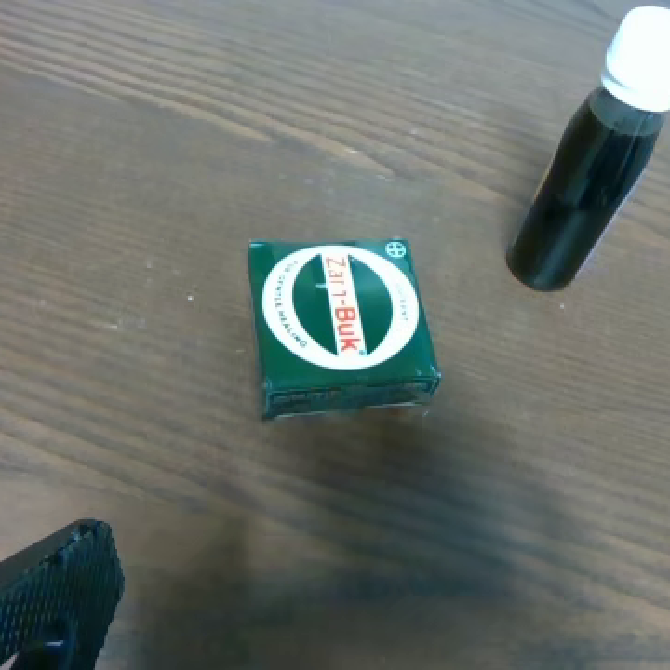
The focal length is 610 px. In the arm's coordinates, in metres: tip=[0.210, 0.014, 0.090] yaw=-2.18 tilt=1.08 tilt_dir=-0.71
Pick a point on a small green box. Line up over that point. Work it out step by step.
Small green box: at (345, 350)
Where the gripper would land: (321, 648)
Gap right in the picture ≈ 0.000 m
Gap up in the picture ≈ 0.088 m
Picture right, in the arm's axes = (cos(yaw), sin(yaw)) = (cos(-2.18), sin(-2.18)) = (-0.572, -0.820)
Picture up, in the arm's axes = (-sin(yaw), cos(yaw)) = (0.820, -0.572)
Move = gap right × picture right + gap up × picture up = 0.000 × (-0.572, -0.820) + 0.088 × (0.820, -0.572) = (0.072, -0.050) m
Goal = tip + move = (0.210, 0.014) + (0.072, -0.050) = (0.282, -0.036) m
Length of the move = √(0.072² + (-0.050)²) = 0.088 m
Lined up before moving (within 0.02 m)? 0.088 ≥ 0.02, so no
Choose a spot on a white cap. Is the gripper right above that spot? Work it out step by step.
White cap: at (659, 47)
Where the gripper would land: (321, 648)
Gap right in the picture ≈ 0.088 m
Gap up in the picture ≈ 0.161 m
Picture right, in the arm's axes = (cos(yaw), sin(yaw)) = (cos(-2.18), sin(-2.18)) = (-0.572, -0.820)
Picture up, in the arm's axes = (-sin(yaw), cos(yaw)) = (0.820, -0.572)
Move = gap right × picture right + gap up × picture up = 0.088 × (-0.572, -0.820) + 0.161 × (0.820, -0.572) = (0.082, -0.164) m
Goal = tip + move = (0.210, 0.014) + (0.082, -0.164) = (0.292, -0.150) m
Length of the move = √(0.082² + (-0.164)²) = 0.183 m
Lined up (within 0.02 m)? 0.183 ≥ 0.02, so no
